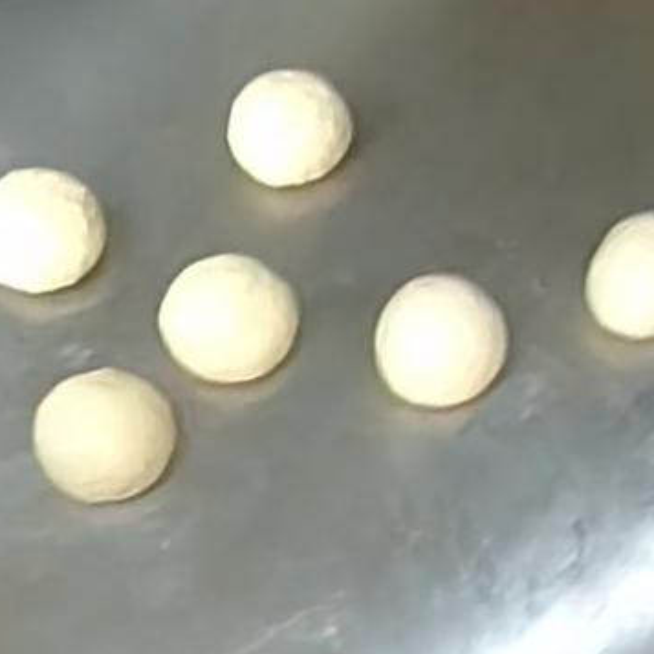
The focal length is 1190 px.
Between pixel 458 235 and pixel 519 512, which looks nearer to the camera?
pixel 519 512

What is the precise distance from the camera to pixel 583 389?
53.2 centimetres

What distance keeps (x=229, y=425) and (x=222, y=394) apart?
0.016 m

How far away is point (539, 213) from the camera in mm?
579

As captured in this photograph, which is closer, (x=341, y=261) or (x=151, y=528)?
(x=151, y=528)

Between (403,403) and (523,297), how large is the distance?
0.083 metres

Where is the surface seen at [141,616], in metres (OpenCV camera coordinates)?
(-0.076, 0.119, 0.485)

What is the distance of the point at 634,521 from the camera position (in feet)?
1.648

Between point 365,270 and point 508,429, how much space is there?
0.107 metres

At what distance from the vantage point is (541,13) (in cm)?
77.4

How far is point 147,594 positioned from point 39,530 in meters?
0.055

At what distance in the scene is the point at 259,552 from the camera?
0.497 m

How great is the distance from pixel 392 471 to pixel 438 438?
2.6 centimetres

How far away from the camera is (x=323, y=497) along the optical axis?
507 mm

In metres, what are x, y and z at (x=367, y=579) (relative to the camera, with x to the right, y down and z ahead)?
(0.017, 0.105, 0.490)

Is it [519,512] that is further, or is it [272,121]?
[272,121]

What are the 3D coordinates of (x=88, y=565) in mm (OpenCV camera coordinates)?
(-99, 99, 496)

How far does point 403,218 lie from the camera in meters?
0.589

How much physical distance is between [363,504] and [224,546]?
0.061m

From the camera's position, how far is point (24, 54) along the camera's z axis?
67.9 cm

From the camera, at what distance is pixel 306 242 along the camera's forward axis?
1.923 feet
